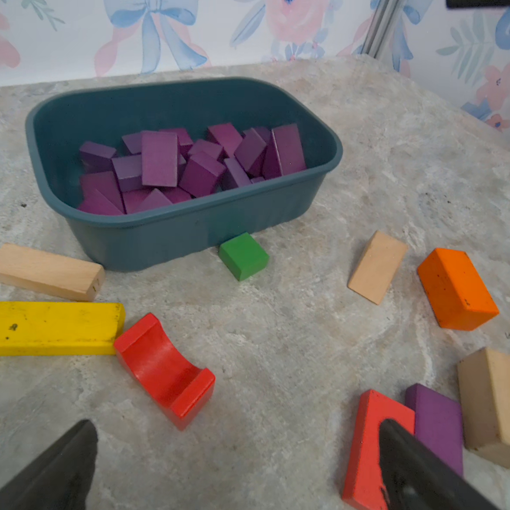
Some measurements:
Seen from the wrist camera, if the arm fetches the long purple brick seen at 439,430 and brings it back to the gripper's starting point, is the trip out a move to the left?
no
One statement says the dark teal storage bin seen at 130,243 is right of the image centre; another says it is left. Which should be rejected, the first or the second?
the first
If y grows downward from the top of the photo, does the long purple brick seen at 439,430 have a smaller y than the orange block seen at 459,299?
no
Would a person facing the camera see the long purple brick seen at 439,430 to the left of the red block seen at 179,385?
yes
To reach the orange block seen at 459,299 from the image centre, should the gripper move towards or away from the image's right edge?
towards
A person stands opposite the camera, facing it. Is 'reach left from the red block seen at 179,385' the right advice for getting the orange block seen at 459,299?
yes
